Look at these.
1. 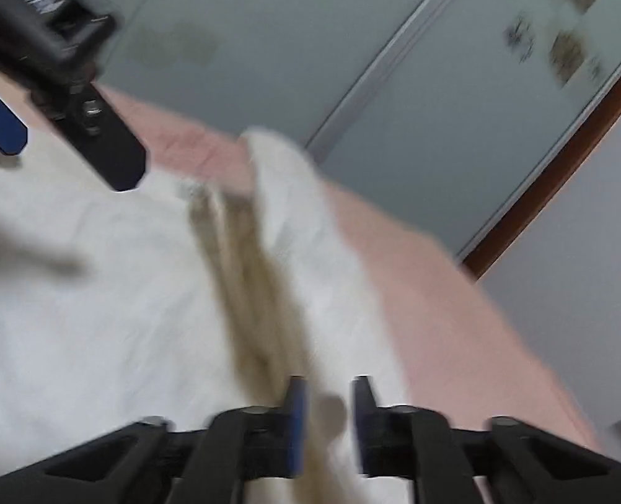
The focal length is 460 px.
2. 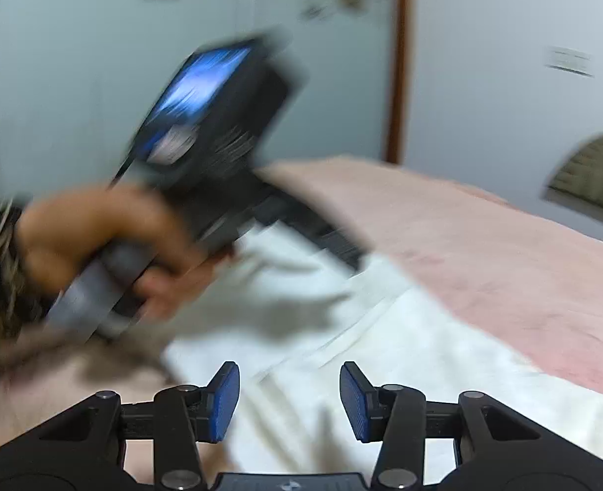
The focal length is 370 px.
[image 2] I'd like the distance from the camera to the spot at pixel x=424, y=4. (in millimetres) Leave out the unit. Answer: 1476
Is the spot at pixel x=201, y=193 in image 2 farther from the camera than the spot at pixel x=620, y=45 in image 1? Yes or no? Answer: No
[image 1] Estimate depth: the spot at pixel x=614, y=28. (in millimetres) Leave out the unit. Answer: 1190
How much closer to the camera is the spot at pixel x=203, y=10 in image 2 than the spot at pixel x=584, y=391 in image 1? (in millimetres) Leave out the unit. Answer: 260
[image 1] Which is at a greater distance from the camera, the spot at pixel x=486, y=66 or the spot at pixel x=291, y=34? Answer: spot at pixel x=486, y=66
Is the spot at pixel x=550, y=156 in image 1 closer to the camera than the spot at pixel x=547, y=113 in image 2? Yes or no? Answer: No
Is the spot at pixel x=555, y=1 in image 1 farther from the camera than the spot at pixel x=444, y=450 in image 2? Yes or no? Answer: Yes
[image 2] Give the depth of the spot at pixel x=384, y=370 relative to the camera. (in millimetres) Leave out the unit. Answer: 232
